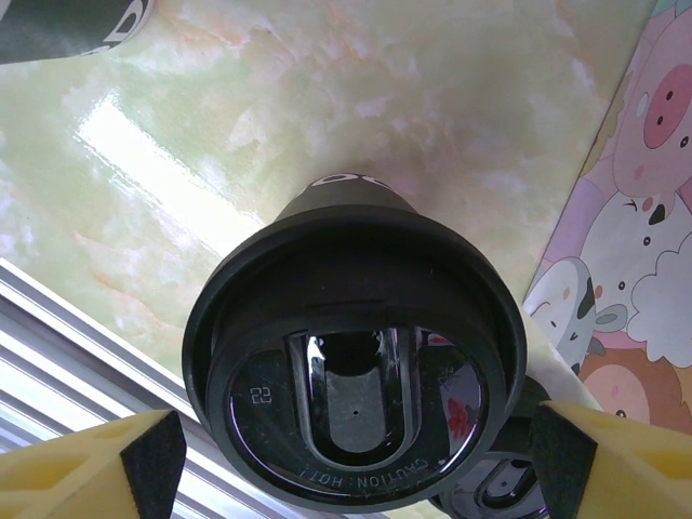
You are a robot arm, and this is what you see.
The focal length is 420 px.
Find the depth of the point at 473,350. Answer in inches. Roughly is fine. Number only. 4
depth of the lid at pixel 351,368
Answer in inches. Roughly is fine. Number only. 4
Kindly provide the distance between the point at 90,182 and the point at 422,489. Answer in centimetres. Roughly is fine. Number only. 19
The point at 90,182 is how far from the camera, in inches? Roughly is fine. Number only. 8
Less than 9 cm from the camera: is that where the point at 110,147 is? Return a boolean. False
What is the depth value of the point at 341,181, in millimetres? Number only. 178
